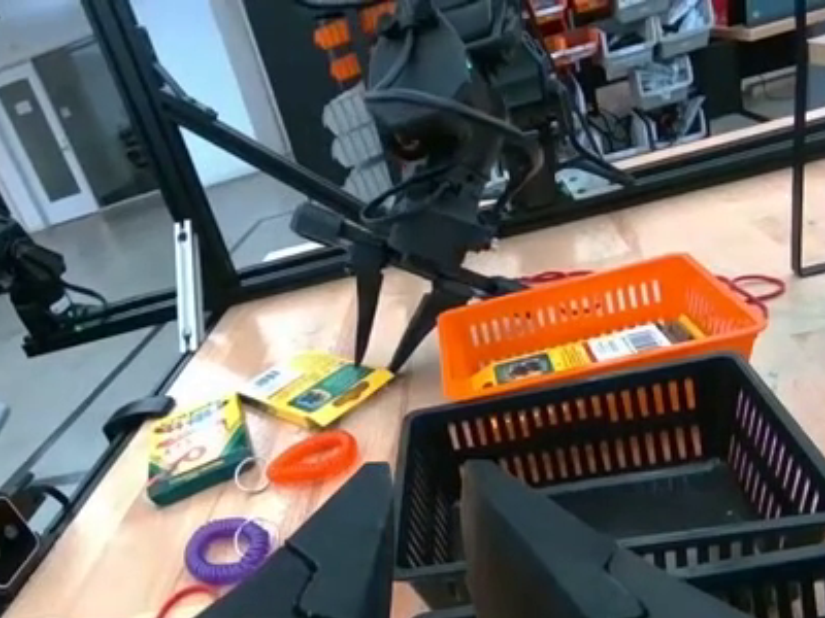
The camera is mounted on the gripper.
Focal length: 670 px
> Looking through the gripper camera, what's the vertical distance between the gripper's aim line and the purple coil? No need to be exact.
16 cm down
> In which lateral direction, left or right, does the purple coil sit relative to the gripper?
Left
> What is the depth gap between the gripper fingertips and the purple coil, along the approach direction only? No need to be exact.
23 cm
